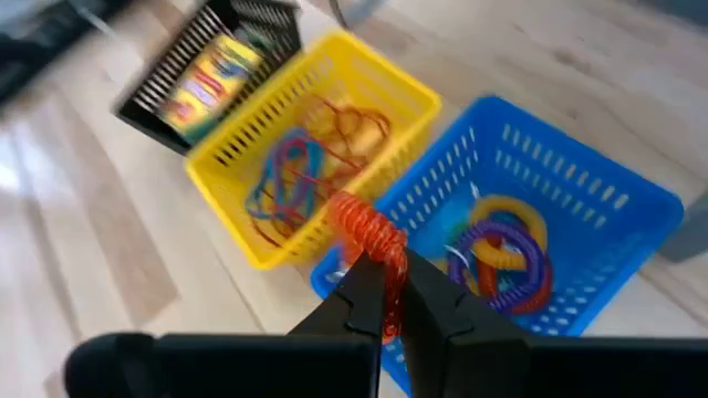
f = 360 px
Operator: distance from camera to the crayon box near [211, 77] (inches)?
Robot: 13 in
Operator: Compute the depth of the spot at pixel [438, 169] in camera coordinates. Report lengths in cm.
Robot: 22 cm
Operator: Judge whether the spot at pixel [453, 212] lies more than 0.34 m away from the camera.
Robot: no
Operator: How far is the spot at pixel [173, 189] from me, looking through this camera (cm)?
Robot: 33 cm
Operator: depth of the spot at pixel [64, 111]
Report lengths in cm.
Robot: 43 cm
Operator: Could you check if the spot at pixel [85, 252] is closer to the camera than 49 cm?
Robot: yes
